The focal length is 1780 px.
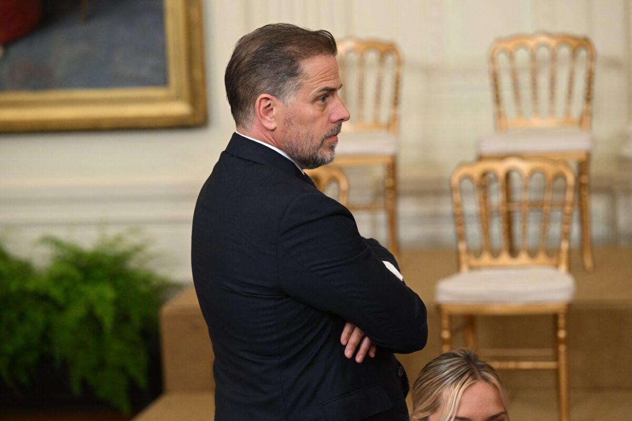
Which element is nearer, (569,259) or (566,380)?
(566,380)

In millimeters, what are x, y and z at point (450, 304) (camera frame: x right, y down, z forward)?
(573, 400, 7562)

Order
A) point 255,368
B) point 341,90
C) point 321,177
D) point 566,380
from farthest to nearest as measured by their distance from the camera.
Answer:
point 341,90, point 321,177, point 566,380, point 255,368

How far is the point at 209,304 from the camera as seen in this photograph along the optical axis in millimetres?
4027

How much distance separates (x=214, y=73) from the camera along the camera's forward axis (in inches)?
468

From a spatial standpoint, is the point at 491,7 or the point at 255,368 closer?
the point at 255,368

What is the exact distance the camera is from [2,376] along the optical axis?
10453mm

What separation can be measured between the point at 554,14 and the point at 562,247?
11.2 ft

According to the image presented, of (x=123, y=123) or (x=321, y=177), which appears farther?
(x=123, y=123)

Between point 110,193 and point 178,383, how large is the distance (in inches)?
110

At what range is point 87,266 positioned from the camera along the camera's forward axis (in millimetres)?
10969

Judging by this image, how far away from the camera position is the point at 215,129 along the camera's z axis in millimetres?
11922

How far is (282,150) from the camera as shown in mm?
3887

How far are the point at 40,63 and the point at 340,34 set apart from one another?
2084 millimetres

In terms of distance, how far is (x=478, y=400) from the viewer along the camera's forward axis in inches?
149

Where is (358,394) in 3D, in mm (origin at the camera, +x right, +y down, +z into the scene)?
(94, 402, 3883)

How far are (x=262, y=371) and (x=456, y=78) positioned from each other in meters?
7.84

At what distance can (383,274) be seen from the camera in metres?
3.69

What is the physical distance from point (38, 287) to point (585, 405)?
12.0 ft

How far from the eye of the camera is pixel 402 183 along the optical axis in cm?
1173

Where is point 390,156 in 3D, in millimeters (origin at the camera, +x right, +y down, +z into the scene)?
(408, -298, 9711)

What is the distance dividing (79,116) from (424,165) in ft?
7.65

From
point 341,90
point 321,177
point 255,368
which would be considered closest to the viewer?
point 255,368
